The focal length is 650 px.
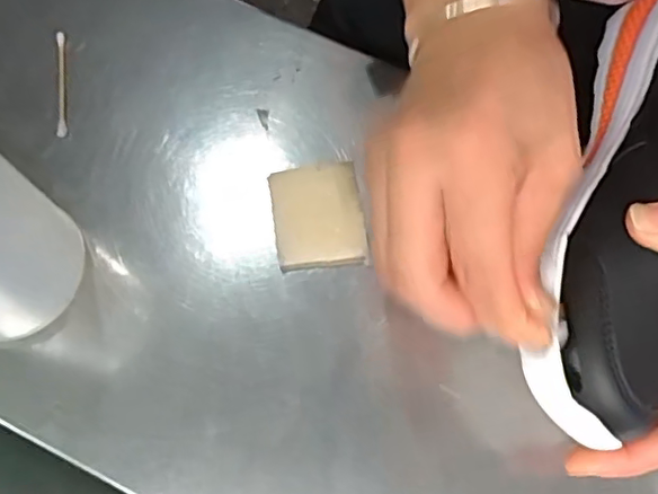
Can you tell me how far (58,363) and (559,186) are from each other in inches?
9.84

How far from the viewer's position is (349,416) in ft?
1.026

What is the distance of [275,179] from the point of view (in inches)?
13.73

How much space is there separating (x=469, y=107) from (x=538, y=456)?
0.585 ft

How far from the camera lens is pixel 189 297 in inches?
13.38

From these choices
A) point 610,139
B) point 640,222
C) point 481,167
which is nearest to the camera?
point 481,167

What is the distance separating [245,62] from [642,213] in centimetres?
23.4

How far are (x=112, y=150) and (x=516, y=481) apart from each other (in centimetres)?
27.2

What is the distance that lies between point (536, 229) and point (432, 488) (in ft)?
0.454

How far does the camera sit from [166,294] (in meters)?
0.339

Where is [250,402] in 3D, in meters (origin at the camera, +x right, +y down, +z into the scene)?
(-0.038, 0.076, 0.316)

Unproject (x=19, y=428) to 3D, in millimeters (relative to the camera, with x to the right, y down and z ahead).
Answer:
(-150, 88, 314)

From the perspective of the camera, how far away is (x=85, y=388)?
32.0 centimetres

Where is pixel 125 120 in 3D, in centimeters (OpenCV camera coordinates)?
(-11.4, -7.1, 36.3)

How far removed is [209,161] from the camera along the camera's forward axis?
0.365 m

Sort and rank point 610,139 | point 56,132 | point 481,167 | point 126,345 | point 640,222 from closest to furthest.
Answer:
1. point 481,167
2. point 640,222
3. point 610,139
4. point 126,345
5. point 56,132

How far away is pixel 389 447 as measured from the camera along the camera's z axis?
0.308m

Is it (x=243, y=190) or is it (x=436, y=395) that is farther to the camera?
(x=243, y=190)

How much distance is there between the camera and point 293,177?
0.348 meters

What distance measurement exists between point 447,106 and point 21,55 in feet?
0.924

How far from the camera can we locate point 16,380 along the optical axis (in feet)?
1.050

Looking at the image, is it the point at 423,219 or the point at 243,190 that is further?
the point at 243,190

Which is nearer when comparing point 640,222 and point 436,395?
point 640,222
